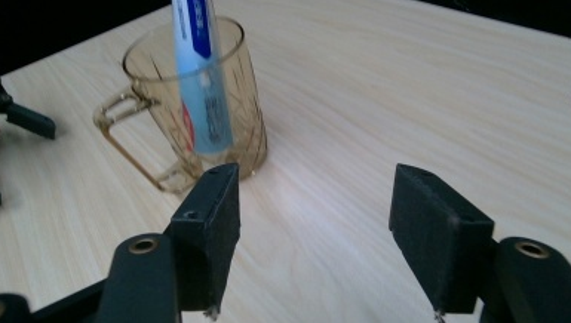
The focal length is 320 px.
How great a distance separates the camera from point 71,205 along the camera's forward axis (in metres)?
0.263

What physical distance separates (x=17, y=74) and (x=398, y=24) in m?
0.501

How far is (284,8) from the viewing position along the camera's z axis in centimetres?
45.4

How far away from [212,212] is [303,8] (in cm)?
43.6

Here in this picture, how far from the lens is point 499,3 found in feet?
4.824

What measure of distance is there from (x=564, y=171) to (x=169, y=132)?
0.269m

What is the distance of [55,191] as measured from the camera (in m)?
0.275

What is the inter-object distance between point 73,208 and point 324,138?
214mm

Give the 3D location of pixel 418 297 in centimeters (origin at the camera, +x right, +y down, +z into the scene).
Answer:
(7.5, 7.7, 18.1)

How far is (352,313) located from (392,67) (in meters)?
0.242

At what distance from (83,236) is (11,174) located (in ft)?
0.424

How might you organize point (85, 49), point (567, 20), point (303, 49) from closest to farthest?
point (303, 49), point (85, 49), point (567, 20)

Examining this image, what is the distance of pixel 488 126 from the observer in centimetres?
25.6

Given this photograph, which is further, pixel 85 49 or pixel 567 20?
pixel 567 20

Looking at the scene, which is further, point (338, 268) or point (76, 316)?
point (338, 268)

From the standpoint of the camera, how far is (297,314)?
0.602 feet

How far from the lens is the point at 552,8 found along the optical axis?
118.1cm

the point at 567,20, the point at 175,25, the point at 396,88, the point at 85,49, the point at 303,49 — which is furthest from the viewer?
the point at 567,20

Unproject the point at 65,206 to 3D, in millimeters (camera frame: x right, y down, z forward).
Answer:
(-180, 37, 262)

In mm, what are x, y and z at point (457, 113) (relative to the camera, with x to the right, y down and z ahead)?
(145, -41, 271)

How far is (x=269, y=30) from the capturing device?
41.5cm

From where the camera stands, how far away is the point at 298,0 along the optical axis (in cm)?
46.5

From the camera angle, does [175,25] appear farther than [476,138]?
No
